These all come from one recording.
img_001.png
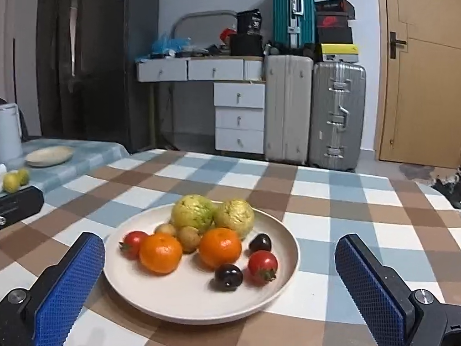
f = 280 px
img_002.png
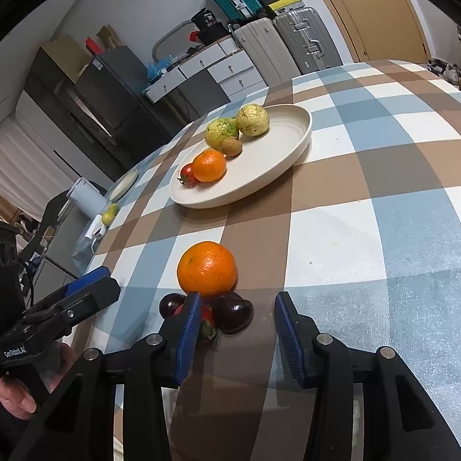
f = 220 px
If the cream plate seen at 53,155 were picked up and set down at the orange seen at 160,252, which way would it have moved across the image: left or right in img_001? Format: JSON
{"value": "right"}
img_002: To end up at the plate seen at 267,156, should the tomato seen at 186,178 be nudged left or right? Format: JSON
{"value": "right"}
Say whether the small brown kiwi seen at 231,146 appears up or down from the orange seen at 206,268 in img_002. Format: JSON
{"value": "up"}
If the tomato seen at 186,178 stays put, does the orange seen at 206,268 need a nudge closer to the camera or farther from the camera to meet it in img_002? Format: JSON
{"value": "farther"}
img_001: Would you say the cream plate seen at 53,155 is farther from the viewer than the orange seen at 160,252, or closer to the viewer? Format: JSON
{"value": "farther"}
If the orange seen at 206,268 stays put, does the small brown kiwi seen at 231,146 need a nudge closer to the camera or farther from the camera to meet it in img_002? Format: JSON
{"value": "closer"}
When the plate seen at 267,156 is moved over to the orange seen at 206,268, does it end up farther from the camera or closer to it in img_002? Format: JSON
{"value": "closer"}
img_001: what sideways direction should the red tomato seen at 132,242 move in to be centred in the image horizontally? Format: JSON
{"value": "right"}
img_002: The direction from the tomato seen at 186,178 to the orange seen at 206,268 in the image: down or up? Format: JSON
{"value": "down"}
